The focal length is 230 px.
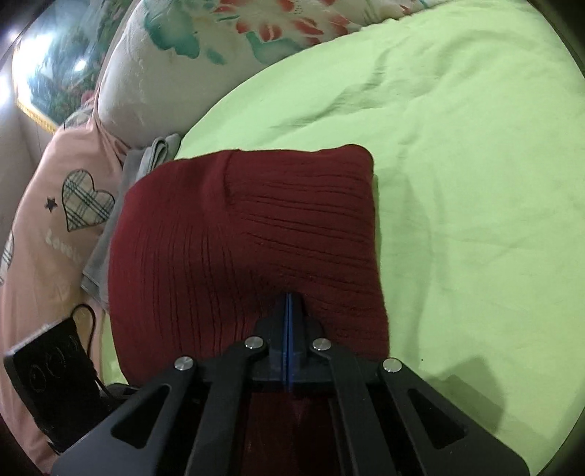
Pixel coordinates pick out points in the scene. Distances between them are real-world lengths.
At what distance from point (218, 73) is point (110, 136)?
0.471 meters

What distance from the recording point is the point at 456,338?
0.253 feet

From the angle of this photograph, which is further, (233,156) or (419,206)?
(233,156)

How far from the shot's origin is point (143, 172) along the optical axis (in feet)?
1.478

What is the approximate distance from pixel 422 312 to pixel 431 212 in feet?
0.200

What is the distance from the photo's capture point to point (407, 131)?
0.151 meters

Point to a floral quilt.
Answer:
(219,44)

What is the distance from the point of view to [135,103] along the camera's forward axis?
403mm

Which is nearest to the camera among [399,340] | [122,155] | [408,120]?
[399,340]

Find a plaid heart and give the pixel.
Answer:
(83, 204)

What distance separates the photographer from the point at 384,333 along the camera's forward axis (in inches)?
4.15

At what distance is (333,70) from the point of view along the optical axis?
0.222 meters

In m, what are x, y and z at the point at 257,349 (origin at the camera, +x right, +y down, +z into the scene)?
(-0.012, 0.040, 0.075)

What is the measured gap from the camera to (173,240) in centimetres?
14.2

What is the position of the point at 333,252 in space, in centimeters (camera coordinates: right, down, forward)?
(2.3, 0.6, 11.8)

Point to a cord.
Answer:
(93,329)

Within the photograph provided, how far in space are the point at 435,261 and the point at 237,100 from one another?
409 millimetres

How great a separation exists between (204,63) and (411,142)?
16.73 inches

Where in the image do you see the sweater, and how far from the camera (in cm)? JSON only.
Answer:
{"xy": [238, 227], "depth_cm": 13.7}

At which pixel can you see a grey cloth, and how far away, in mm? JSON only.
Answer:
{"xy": [106, 238], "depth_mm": 508}

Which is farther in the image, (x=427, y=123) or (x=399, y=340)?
(x=427, y=123)

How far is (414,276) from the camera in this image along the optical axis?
109mm
